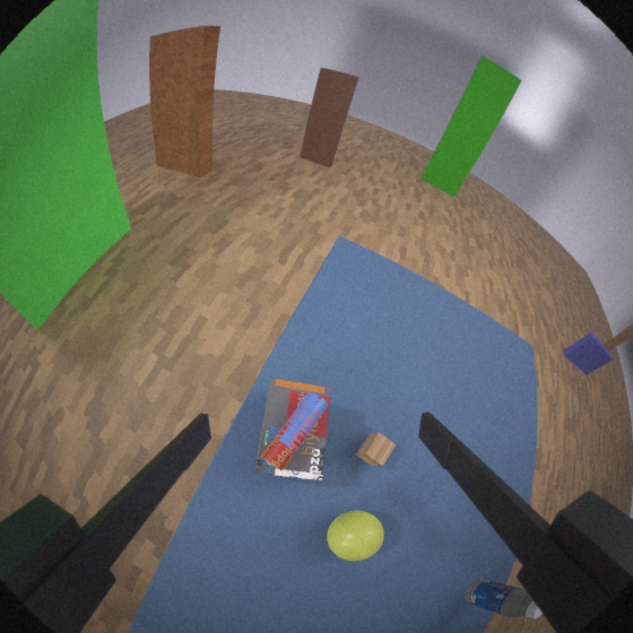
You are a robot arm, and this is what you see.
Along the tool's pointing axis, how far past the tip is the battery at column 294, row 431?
3.5 in
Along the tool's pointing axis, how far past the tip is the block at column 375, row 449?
5.4 in
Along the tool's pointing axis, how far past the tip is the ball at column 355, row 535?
2.5 in
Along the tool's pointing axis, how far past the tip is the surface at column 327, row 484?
5.2 in
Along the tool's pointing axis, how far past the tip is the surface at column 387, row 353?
9.4 in
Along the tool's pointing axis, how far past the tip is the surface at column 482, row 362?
10.5 in
